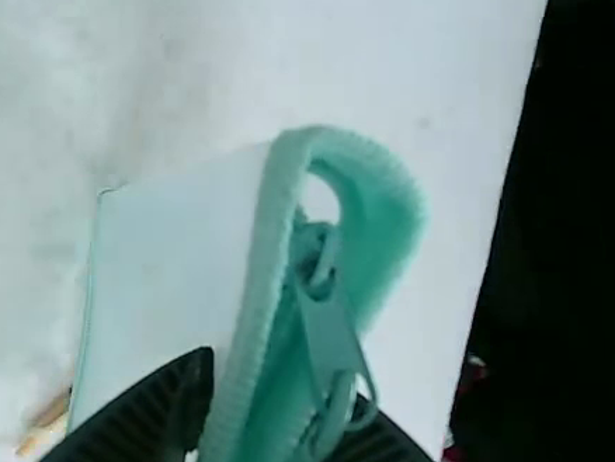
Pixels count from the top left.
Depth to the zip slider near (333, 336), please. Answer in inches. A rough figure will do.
4 inches

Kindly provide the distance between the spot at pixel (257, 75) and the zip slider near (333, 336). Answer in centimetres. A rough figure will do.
24 centimetres

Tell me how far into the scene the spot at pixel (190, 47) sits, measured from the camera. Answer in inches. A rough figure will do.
12 inches

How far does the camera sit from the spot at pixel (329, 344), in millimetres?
108 millimetres

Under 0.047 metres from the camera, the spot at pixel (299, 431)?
no

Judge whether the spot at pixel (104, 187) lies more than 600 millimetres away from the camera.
no

